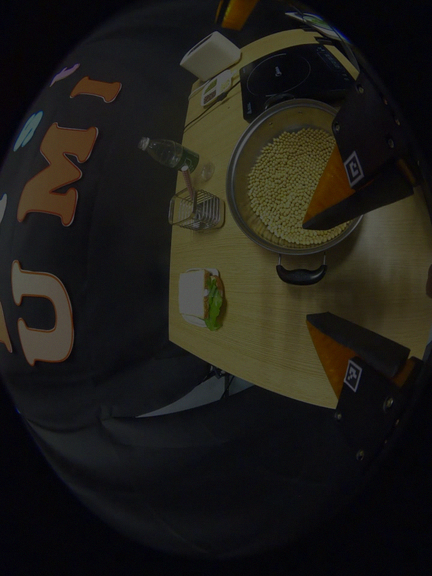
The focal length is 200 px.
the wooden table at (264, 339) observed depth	342mm
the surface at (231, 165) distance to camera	300mm
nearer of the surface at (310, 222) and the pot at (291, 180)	The surface at (310, 222)
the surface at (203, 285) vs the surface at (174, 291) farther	The surface at (174, 291)
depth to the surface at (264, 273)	340mm
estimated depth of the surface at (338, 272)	228mm
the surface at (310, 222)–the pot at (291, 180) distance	213mm
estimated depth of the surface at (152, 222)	595mm
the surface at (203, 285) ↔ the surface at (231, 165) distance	251mm
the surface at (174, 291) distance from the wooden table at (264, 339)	365mm
